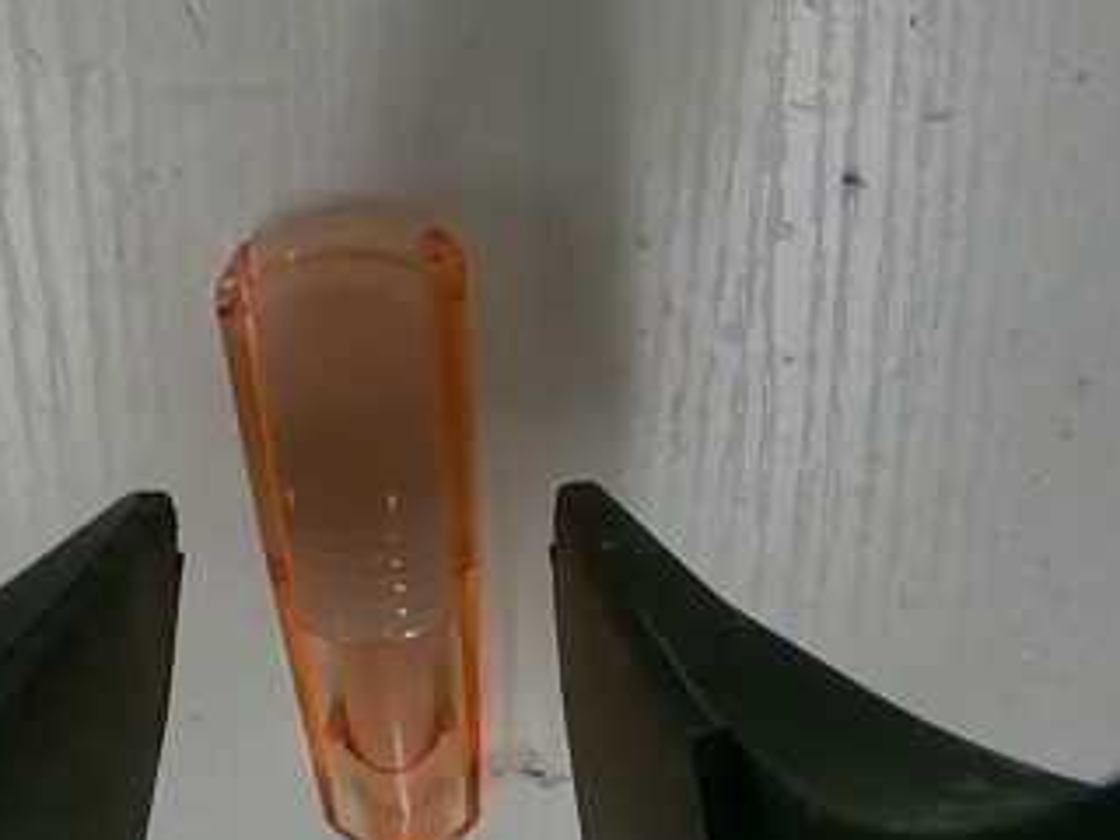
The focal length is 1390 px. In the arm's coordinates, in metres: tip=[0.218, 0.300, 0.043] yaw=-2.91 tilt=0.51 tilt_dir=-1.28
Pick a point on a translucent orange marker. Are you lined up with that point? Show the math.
Translucent orange marker: pixel (341, 302)
Spot straight below the gripper: (367, 498)
Offset right in the image ≈ -0.002 m
Offset up in the image ≈ 0.023 m
Image right, in the arm's axes = (cos(yaw), sin(yaw)) = (cos(-2.91), sin(-2.91)) = (-0.973, -0.230)
Image up, in the arm's axes = (-sin(yaw), cos(yaw)) = (0.230, -0.973)
Move = offset right × image right + offset up × image up = -0.002 × (-0.973, -0.230) + 0.023 × (0.230, -0.973) = (0.007, -0.022) m
New position = tip + move = (0.218, 0.300) + (0.007, -0.022) = (0.225, 0.278) m
Distance to move = √(0.007² + (-0.022)²) = 0.023 m
Lined up (within 0.02 m)? 0.023 ≥ 0.02, so no
